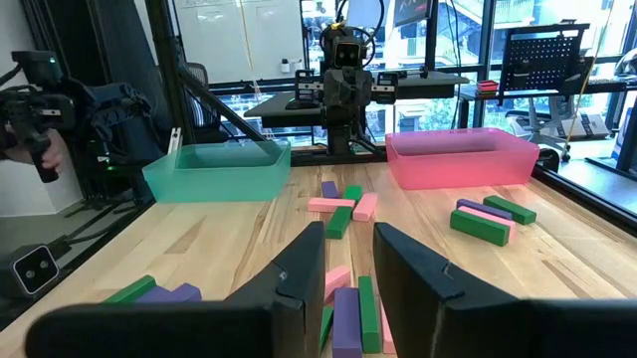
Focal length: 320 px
Relative to the small green block at (133, 291), does the pink block at (363, 212) belong to the foreground or the background of the shot?
Options: the foreground | the background

the background

For a vector drawn from the small green block at (133, 291) to the pink block at (363, 212) in image coordinates, does its horizontal component point right or left?
Options: left | right

right

If a reach ended at the small green block at (133, 291) instead of the small purple rectangular block at (499, 213), which way must the arm go to fix it, left or right?
Options: right | left

right

If the small purple rectangular block at (499, 213) is tapped gently on its left side as the camera sees it, so it shifts a bit, are the pink block at (363, 212) and the small purple rectangular block at (499, 213) further apart or closer together afterwards?
Options: further apart | closer together

further apart

Would the small purple rectangular block at (499, 213) have a bigger row number than the small green block at (133, 291) in an image array where row 0 is the top?
Options: no | yes

no

